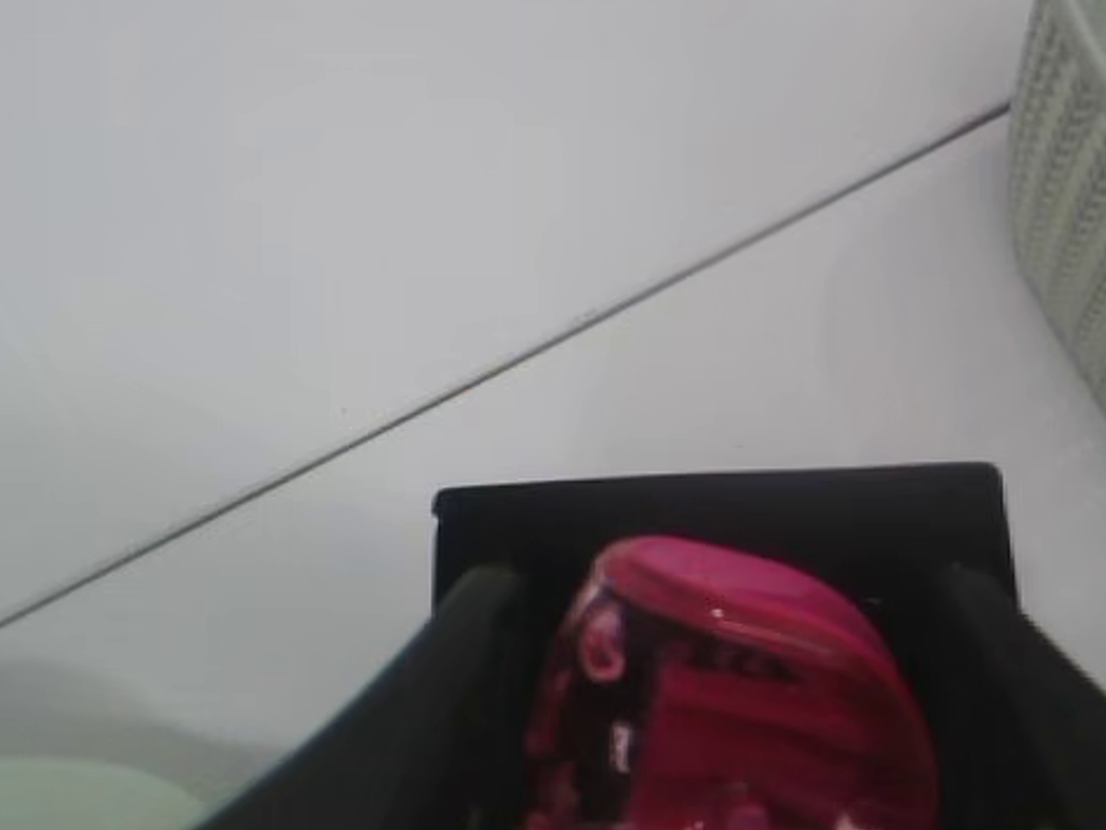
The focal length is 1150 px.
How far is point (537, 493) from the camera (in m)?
0.14
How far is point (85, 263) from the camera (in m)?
0.27
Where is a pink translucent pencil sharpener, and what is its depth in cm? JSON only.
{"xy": [729, 753], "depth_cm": 10.7}
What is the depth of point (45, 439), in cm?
25.2
